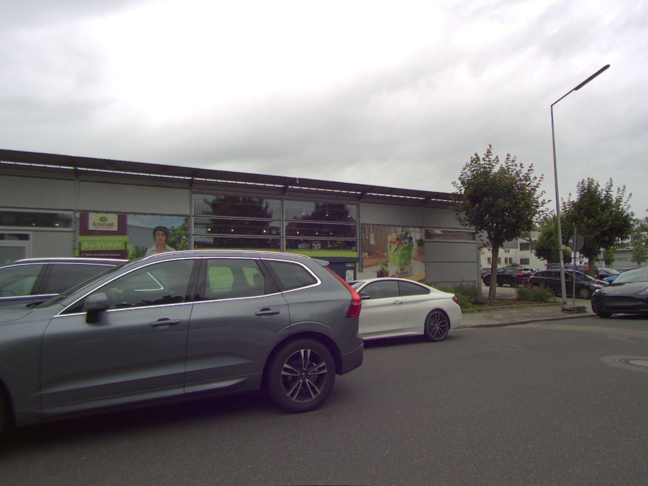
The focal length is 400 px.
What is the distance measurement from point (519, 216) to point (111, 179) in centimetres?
1610

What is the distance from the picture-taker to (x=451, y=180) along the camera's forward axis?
17.7m

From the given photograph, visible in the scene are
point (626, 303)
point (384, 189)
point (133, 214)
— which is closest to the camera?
point (626, 303)

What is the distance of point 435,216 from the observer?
2071 centimetres

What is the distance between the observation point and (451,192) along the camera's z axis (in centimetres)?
1996

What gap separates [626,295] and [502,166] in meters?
8.59

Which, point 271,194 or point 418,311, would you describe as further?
point 271,194

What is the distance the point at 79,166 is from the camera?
44.6 ft

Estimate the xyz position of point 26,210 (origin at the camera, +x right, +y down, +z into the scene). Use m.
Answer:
(-9.74, -1.02, 13.12)

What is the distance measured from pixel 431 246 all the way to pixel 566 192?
10148 millimetres

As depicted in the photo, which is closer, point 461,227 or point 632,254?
point 461,227

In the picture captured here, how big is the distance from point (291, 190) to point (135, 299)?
558 inches

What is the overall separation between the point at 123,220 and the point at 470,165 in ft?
47.1

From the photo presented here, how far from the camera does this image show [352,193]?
18559 mm

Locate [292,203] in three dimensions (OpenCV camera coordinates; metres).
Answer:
(-1.42, -1.71, 18.22)

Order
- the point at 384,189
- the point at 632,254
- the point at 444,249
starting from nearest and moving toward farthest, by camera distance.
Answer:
the point at 384,189, the point at 444,249, the point at 632,254

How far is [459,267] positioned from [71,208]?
17.8 m

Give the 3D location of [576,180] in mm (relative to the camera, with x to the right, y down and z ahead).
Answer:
(15365, -3654, 24110)

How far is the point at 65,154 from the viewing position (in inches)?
536

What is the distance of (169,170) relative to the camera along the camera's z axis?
14761 mm

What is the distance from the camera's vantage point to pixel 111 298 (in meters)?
3.48

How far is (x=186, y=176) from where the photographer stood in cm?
1515

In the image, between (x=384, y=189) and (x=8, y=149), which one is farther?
(x=384, y=189)
